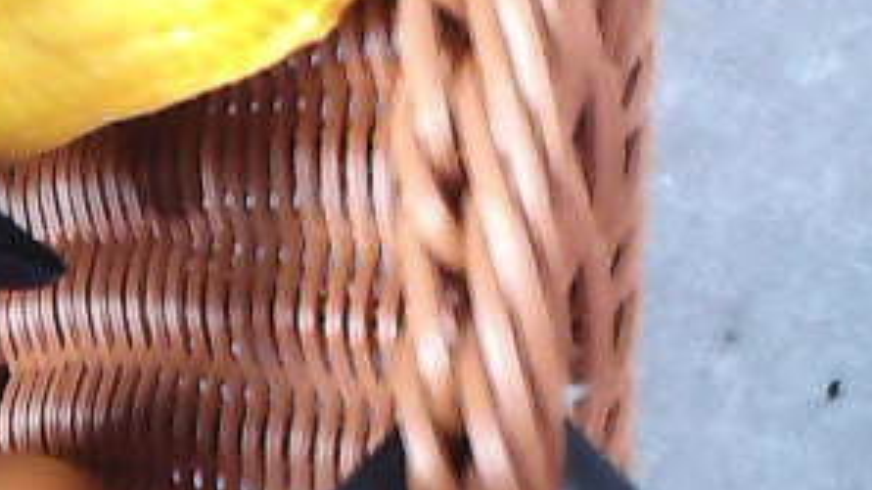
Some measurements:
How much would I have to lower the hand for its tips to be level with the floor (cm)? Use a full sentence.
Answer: The fingertips are 16.3 centimetres off the floor.
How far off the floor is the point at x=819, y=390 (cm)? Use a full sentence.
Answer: The point at x=819, y=390 is 0.0 centimetres above the floor.
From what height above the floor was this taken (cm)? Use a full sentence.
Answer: The camera is 29.1 centimetres above the floor.
